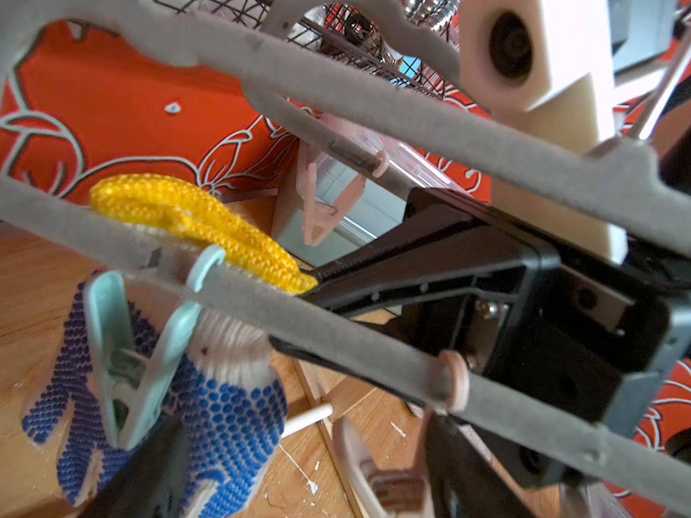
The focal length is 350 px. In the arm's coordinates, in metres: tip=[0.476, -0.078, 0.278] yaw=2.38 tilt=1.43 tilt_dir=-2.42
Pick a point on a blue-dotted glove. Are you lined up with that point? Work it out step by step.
Blue-dotted glove: at (226, 398)
Where the gripper would land if lowered straight down: (203, 515)
Gap right in the picture ≈ -0.014 m (measured in the arm's xy plane; from this camera angle, the point appears right of the landing spot)
Gap up in the picture ≈ 0.019 m
Picture right, in the arm's axes = (cos(yaw), sin(yaw)) = (cos(2.38), sin(2.38)) = (-0.724, 0.690)
Picture up, in the arm's axes = (-sin(yaw), cos(yaw)) = (-0.690, -0.724)
Move = gap right × picture right + gap up × picture up = -0.014 × (-0.724, 0.690) + 0.019 × (-0.690, -0.724) = (-0.003, -0.023) m
Target = tip + move = (0.476, -0.078) + (-0.003, -0.023) = (0.473, -0.101) m
Distance to move = √((-0.003)² + (-0.023)²) = 0.023 m
Lined up (within 0.02 m)? 0.023 ≥ 0.02, so no
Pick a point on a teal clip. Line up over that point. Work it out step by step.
Teal clip: at (138, 409)
Where the gripper would land if lowered straight down: (203, 515)
Gap right in the picture ≈ -0.039 m
Gap up in the picture ≈ 0.010 m
Picture right, in the arm's axes = (cos(yaw), sin(yaw)) = (cos(2.38), sin(2.38)) = (-0.724, 0.690)
Picture up, in the arm's axes = (-sin(yaw), cos(yaw)) = (-0.690, -0.724)
Move = gap right × picture right + gap up × picture up = -0.039 × (-0.724, 0.690) + 0.010 × (-0.690, -0.724) = (0.021, -0.034) m
Target = tip + move = (0.476, -0.078) + (0.021, -0.034) = (0.497, -0.112) m
Distance to move = √(0.021² + (-0.034)²) = 0.040 m
Lined up before moving (within 0.02 m)? 0.040 ≥ 0.02, so no
